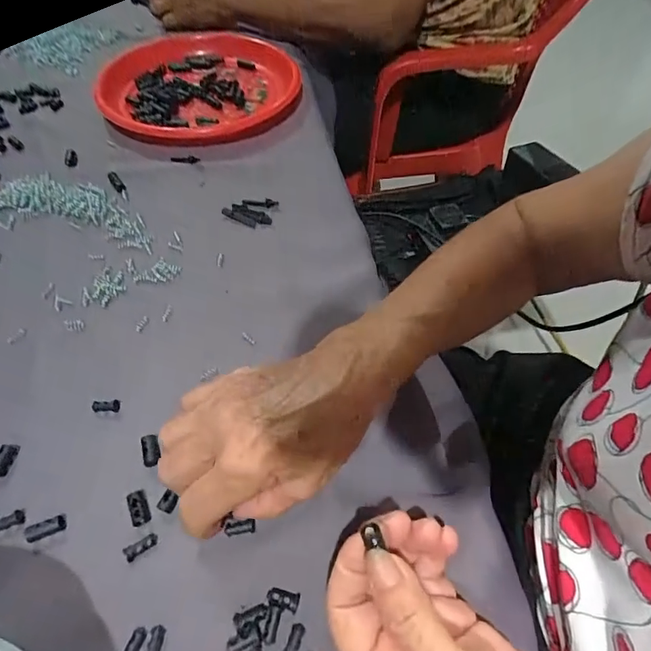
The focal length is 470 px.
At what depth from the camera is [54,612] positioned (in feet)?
0.79

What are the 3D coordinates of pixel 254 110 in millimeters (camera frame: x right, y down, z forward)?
(-79, -242, 527)

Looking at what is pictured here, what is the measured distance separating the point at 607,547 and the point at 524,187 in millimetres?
563

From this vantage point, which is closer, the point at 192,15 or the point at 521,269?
the point at 521,269

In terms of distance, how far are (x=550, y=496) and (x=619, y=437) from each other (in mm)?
87

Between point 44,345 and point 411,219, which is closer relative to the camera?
point 44,345

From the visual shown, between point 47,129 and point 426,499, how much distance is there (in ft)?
1.77

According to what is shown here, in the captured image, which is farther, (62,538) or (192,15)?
(192,15)

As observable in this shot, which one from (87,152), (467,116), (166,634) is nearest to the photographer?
(166,634)

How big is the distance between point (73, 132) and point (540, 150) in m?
0.61

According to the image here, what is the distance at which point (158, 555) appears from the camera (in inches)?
10.16

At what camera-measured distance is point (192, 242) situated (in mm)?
407

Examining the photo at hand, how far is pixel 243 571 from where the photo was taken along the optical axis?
0.836ft

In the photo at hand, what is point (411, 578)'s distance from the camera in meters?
0.20

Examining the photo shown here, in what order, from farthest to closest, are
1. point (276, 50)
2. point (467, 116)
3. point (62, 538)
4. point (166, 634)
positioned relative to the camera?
point (467, 116), point (276, 50), point (62, 538), point (166, 634)

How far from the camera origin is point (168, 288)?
374 mm

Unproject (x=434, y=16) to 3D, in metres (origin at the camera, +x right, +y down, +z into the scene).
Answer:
(0.144, -0.410, 0.622)

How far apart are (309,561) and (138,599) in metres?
0.09

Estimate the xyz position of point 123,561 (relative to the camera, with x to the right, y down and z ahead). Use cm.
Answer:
(-11.0, 12.8, 25.5)

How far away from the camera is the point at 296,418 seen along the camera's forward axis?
0.725 ft

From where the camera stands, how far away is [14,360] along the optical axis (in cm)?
33.2

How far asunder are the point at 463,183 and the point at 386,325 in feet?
1.60

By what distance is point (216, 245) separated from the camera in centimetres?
40.8
